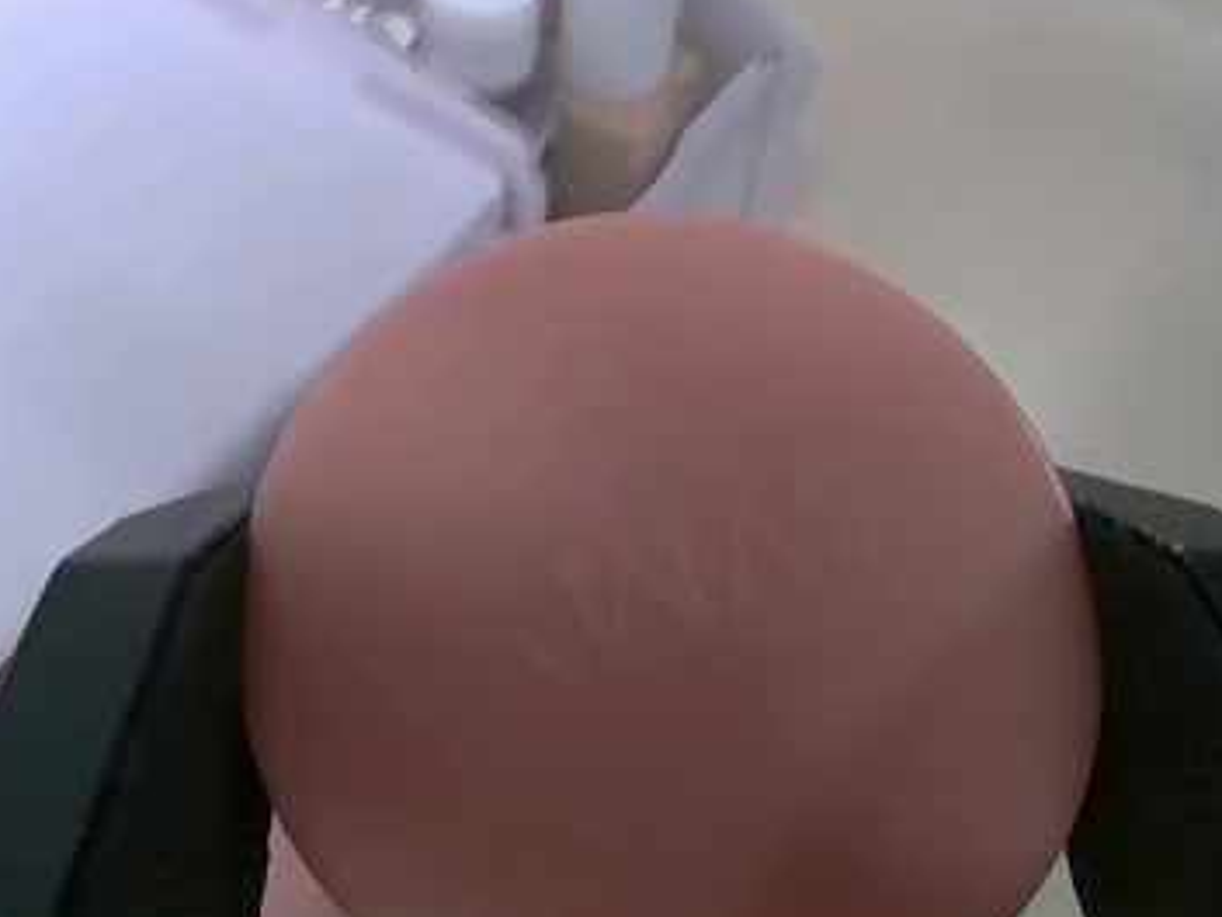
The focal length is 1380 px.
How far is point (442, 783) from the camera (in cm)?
7.7
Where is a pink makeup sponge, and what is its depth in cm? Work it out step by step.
Position in the image: (675, 686)
Edges: (303, 403), (1040, 880)
Apparent size = √((1040 − 303)² + (880 − 403)²) = 878 px
Actual size ≈ 5.2 cm
Distance = focal length × actual size / apparent size = 1380 × 5.2 / 878 = 8.2 cm
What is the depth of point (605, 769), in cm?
7.6
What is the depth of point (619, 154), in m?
0.29
